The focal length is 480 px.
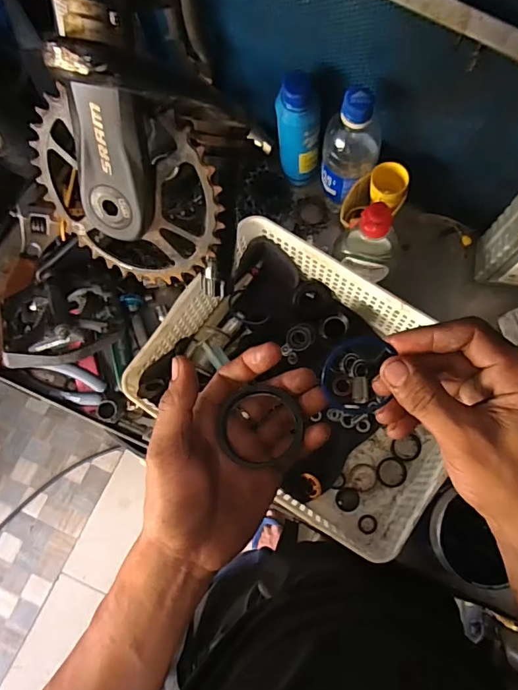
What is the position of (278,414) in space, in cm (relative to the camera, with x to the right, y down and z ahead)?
(1.6, 5.3, 35.2)

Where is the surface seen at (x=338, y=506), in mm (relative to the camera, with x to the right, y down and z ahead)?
(90, 184, 516)

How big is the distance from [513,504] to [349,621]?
16.2 cm

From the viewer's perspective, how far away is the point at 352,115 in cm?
47.6

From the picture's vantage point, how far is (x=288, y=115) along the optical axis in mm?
522

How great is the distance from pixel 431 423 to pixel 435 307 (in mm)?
405

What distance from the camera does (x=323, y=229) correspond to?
622mm

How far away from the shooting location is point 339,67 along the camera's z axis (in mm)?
495

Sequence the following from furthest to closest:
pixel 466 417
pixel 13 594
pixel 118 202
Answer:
1. pixel 13 594
2. pixel 118 202
3. pixel 466 417

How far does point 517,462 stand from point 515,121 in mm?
377

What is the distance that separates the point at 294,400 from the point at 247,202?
1.146 feet

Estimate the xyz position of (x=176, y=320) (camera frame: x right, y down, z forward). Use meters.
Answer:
(-0.087, -0.024, 0.530)

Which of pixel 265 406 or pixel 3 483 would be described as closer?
pixel 265 406

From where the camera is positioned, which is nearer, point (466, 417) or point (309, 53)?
point (466, 417)

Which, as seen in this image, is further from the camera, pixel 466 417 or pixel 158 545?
pixel 158 545

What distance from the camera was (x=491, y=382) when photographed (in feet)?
0.850

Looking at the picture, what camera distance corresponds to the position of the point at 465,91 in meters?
0.469

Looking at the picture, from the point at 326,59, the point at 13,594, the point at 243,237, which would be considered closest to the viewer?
the point at 326,59

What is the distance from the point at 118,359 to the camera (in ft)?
1.845

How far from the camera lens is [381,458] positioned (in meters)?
0.533

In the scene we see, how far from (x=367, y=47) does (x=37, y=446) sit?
1338 mm

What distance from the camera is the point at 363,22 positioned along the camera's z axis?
1.503ft
